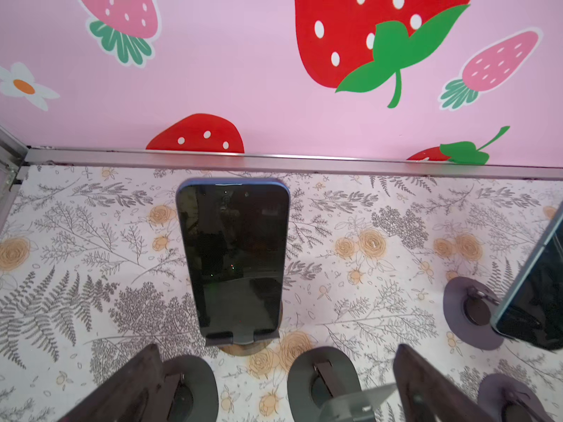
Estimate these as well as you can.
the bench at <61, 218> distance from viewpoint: 31.2 cm
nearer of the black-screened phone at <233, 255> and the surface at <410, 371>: the surface at <410, 371>
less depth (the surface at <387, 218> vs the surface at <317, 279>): the surface at <317, 279>
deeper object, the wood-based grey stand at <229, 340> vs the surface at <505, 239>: the surface at <505, 239>
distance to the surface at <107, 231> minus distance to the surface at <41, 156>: -5.6 cm
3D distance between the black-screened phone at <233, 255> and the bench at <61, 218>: 29.6 cm
